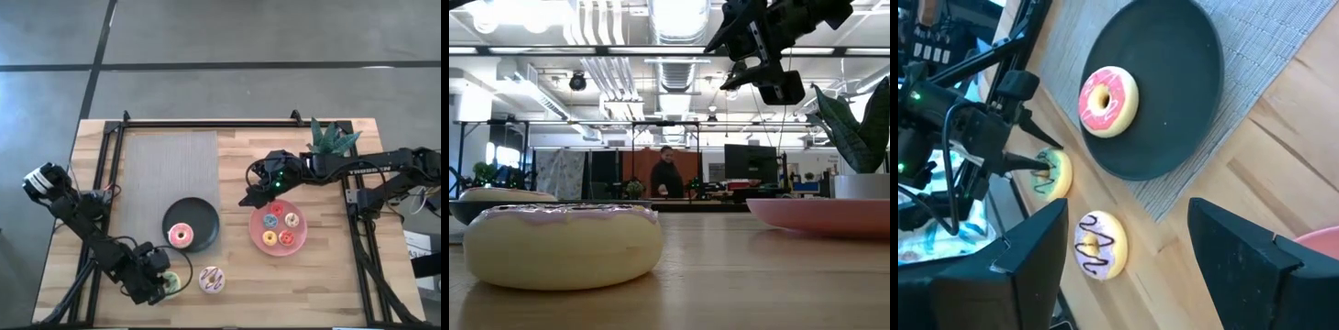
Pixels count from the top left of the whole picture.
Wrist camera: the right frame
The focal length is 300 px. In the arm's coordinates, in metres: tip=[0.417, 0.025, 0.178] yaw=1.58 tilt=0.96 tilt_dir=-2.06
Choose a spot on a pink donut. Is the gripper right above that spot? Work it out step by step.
Pink donut: pixel (1108, 99)
Going straight down, the gripper lands at: (1310, 196)
Error right in the image ≈ -0.197 m
Error up in the image ≈ 0.107 m
Image right, in the arm's axes = (cos(yaw), sin(yaw)) = (cos(1.58), sin(1.58)) = (-0.009, 1.000)
Image up, in the arm's axes = (-sin(yaw), cos(yaw)) = (-1.000, -0.009)
Move = error right × image right + error up × image up = -0.197 × (-0.009, 1.000) + 0.107 × (-1.000, -0.009) = (-0.105, -0.198) m
Goal = tip + move = (0.417, 0.025) + (-0.105, -0.198) = (0.312, -0.173) m
Distance to move = √((-0.105)² + (-0.198)²) = 0.224 m
Lined up (within 0.02 m)? 0.224 ≥ 0.02, so no
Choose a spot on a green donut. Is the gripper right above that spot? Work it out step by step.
Green donut: pixel (1053, 174)
Going straight down, the gripper lands at: (1310, 196)
Error right in the image ≈ -0.309 m
Error up in the image ≈ 0.017 m
Image right, in the arm's axes = (cos(yaw), sin(yaw)) = (cos(1.58), sin(1.58)) = (-0.009, 1.000)
Image up, in the arm's axes = (-sin(yaw), cos(yaw)) = (-1.000, -0.009)
Move = error right × image right + error up × image up = -0.309 × (-0.009, 1.000) + 0.017 × (-1.000, -0.009) = (-0.014, -0.309) m
Goal = tip + move = (0.417, 0.025) + (-0.014, -0.309) = (0.403, -0.284) m
Distance to move = √((-0.014)² + (-0.309)²) = 0.309 m
Lined up (within 0.02 m)? 0.309 ≥ 0.02, so no
